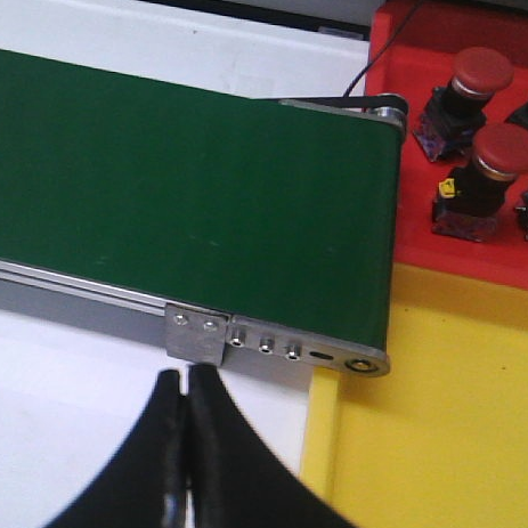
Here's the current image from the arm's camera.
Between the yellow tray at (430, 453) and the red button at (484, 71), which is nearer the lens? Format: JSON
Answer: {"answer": "yellow tray"}
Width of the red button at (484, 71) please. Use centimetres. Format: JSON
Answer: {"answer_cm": 3.6}
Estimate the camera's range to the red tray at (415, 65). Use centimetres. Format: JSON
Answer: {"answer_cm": 47.3}
